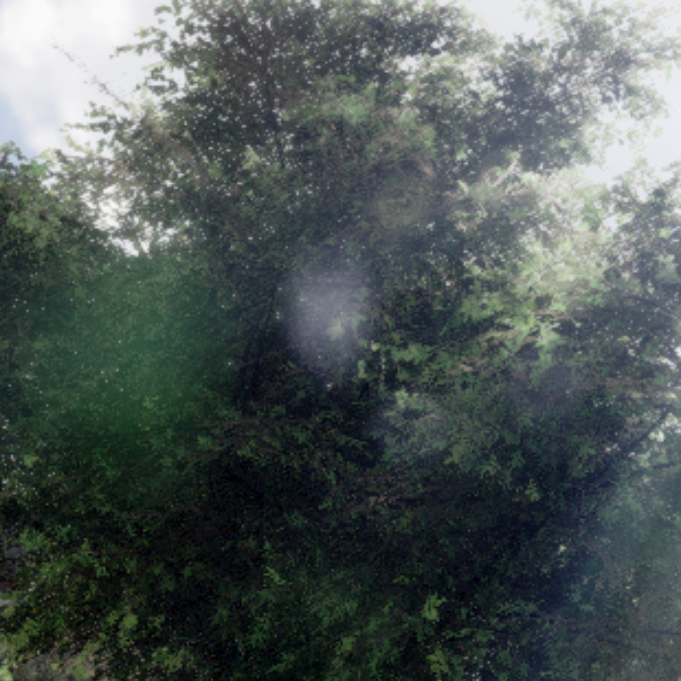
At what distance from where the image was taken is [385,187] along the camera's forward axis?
3659mm

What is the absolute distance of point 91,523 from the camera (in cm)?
491

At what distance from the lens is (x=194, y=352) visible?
391cm

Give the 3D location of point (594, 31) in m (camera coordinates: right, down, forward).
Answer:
(2.13, -2.61, 5.38)

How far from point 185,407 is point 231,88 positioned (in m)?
2.59

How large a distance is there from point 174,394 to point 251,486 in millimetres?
698

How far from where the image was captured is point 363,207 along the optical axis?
3.60 m

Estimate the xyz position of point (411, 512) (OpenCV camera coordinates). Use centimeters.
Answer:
(34, 72, 310)

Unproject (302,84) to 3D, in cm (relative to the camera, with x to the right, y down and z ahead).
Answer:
(-30, -245, 657)

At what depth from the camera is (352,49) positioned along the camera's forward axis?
6.42 meters

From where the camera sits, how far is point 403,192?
341 cm

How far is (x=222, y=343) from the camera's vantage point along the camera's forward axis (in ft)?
13.6

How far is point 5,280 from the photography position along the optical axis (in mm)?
4673

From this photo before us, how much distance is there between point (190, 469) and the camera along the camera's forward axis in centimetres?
390
